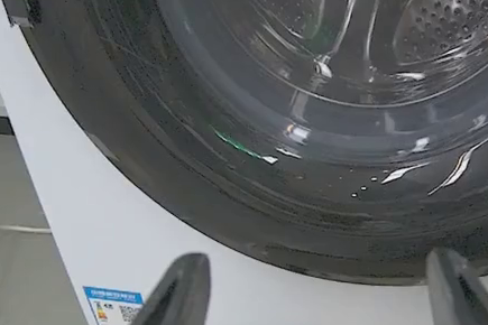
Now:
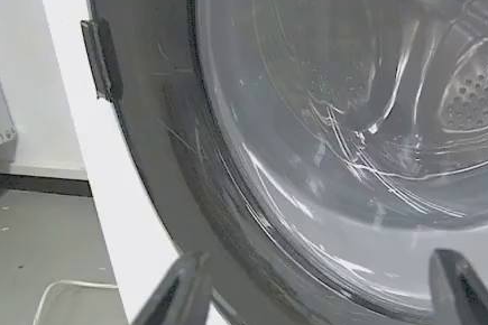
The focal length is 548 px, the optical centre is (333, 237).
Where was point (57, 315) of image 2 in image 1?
out of view
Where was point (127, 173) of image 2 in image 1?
[50, 108]
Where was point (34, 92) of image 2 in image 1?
out of view
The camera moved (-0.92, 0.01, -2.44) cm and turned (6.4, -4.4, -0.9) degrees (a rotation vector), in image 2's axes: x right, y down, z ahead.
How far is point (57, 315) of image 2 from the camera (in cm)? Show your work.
In image 1: out of view, so can't triangulate
Estimated depth ~ 90.5 cm
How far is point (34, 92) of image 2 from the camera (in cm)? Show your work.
In image 1: out of view, so can't triangulate
Estimated depth ~ 116.3 cm
